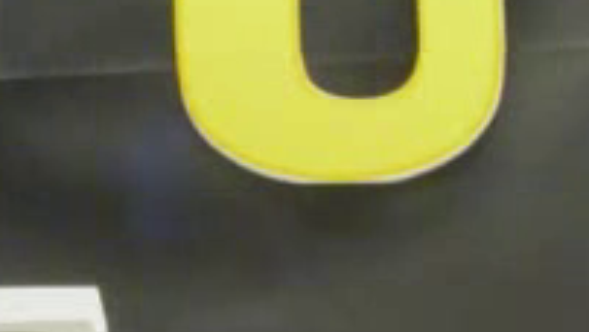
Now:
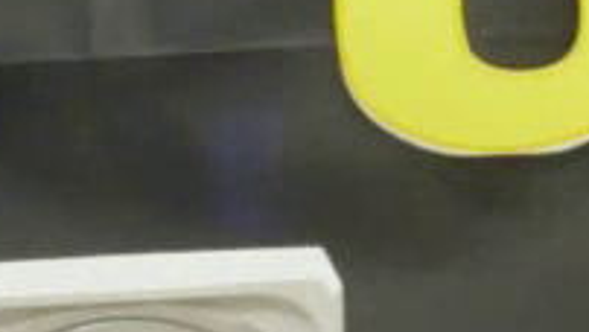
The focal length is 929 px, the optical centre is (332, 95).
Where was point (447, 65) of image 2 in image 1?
[285, 91]
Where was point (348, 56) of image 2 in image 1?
[188, 82]
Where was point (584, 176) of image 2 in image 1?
[426, 204]
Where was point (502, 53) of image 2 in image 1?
[340, 80]
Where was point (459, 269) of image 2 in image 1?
[300, 294]
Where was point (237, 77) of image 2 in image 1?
[87, 100]
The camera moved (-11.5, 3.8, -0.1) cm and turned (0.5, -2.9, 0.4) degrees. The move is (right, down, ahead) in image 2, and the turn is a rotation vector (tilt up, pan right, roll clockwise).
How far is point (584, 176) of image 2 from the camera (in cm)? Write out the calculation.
In image 1: (426, 204)
Lens distortion: too large to triangulate
Depth ≈ 87.3 cm
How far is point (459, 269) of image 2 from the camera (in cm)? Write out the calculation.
In image 1: (300, 294)
Lens distortion: too large to triangulate
Depth ≈ 90.0 cm
